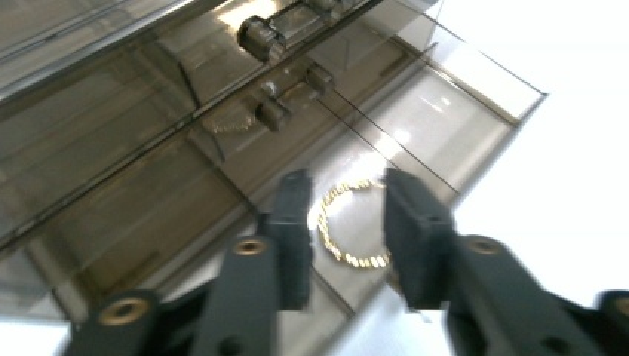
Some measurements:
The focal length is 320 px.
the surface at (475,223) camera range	161 millimeters
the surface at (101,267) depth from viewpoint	143 millimeters
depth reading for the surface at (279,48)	91 millimeters
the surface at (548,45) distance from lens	221 millimeters
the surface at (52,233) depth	90 millimeters
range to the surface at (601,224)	162 millimeters
